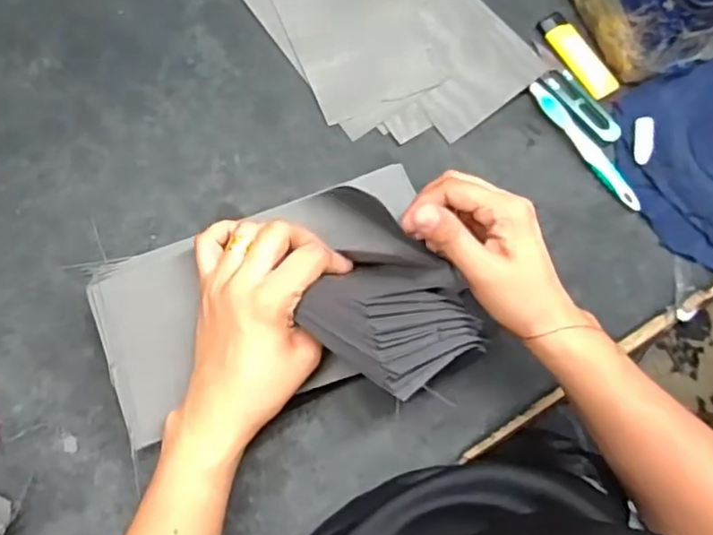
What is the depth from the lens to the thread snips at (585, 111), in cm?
50.1
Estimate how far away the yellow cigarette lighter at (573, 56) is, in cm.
51.1
